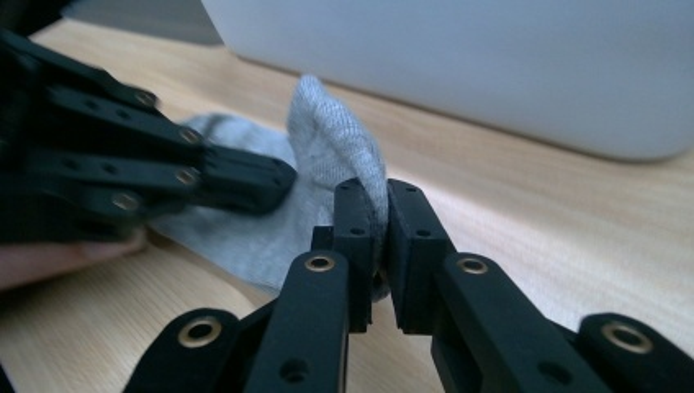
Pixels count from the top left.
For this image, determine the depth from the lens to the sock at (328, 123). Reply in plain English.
The estimated depth of the sock at (328, 123) from the camera is 0.110 meters.
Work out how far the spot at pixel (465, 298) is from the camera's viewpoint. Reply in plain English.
The camera sees the spot at pixel (465, 298) at a depth of 0.061 meters.
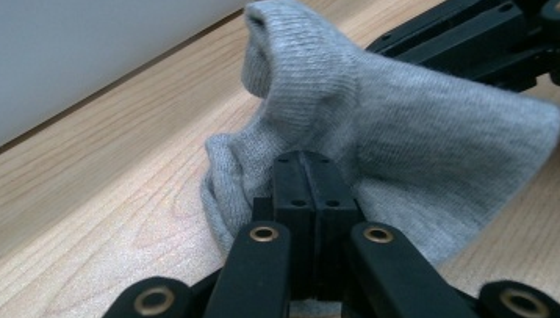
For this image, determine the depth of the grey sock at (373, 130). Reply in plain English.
The estimated depth of the grey sock at (373, 130) from the camera is 0.086 meters.
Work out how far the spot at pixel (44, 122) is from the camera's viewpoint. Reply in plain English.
The camera sees the spot at pixel (44, 122) at a depth of 0.140 meters.
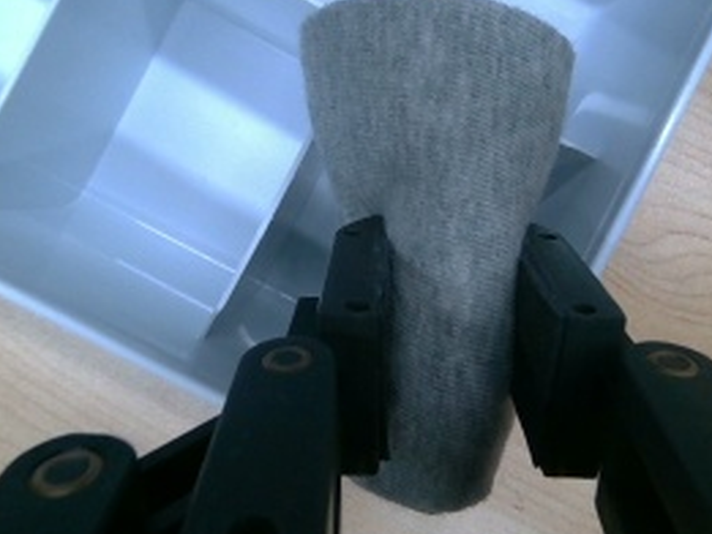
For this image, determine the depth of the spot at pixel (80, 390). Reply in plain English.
The estimated depth of the spot at pixel (80, 390) from the camera is 0.192 meters.
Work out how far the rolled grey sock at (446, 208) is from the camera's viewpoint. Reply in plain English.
The camera sees the rolled grey sock at (446, 208) at a depth of 0.085 meters.
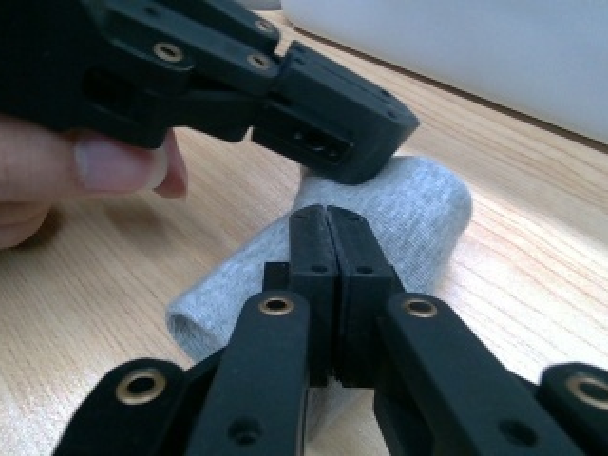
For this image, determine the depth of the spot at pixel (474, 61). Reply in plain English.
The estimated depth of the spot at pixel (474, 61) from the camera is 0.167 meters.
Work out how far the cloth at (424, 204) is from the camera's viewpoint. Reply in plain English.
The camera sees the cloth at (424, 204) at a depth of 0.097 meters.
